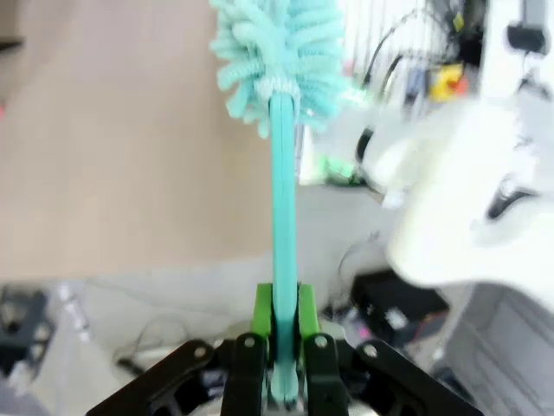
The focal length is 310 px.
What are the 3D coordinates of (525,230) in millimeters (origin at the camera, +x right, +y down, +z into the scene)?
(292, 21, 296)

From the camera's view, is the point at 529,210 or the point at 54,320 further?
the point at 54,320

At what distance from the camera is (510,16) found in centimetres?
52.7

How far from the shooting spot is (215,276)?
1645mm

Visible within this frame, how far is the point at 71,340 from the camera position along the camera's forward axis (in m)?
1.535

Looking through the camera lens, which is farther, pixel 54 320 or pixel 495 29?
pixel 54 320

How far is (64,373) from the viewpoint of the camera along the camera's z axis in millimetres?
1633

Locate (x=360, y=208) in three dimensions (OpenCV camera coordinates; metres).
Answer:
(0.453, -0.028, 1.761)

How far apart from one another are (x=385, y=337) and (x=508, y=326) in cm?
180.8

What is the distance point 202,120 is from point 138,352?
1832 millimetres

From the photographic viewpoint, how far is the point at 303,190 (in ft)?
5.176

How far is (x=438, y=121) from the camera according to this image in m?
0.357

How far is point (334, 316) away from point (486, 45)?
6.334 feet

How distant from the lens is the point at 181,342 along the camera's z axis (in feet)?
5.887

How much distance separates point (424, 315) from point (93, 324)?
77.66 inches

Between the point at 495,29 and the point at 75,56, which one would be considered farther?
the point at 495,29

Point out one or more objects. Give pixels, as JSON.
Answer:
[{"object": "teal fluffy duster", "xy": [282, 51]}]

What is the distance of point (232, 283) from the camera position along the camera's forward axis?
1.701m
